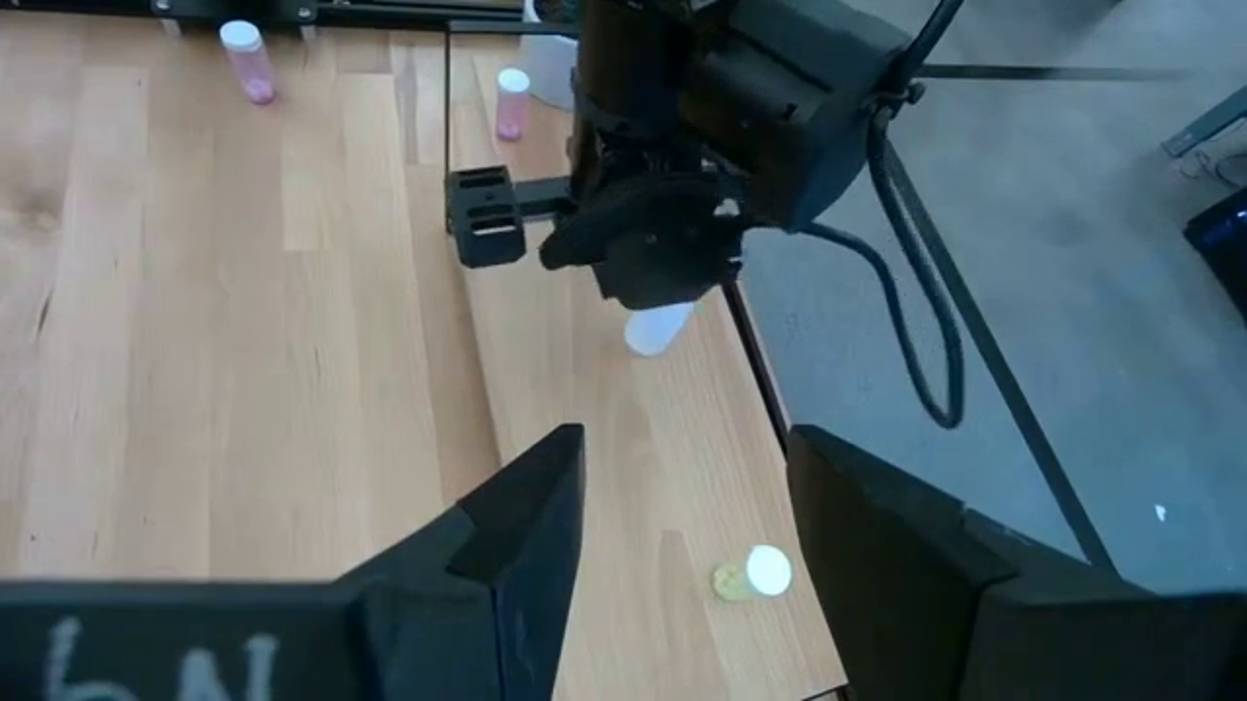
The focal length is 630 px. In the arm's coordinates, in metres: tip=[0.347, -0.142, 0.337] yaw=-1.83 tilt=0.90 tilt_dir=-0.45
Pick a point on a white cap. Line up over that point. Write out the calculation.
White cap: at (768, 567)
Spot straight below the gripper: (506, 630)
Offset right in the image ≈ 0.134 m
Offset up in the image ≈ 0.027 m
Image right, in the arm's axes = (cos(yaw), sin(yaw)) = (cos(-1.83), sin(-1.83)) = (-0.256, -0.967)
Image up, in the arm's axes = (-sin(yaw), cos(yaw)) = (0.967, -0.256)
Move = offset right * image right + offset up * image up = 0.134 * (-0.256, -0.967) + 0.027 * (0.967, -0.256) = (-0.008, -0.136) m
New position = tip + move = (0.347, -0.142) + (-0.008, -0.136) = (0.339, -0.278) m
Distance to move = sqrt((-0.008)^2 + (-0.136)^2) = 0.136 m
Lined up to begin with (within 0.02 m)? 0.136 >= 0.02, so no
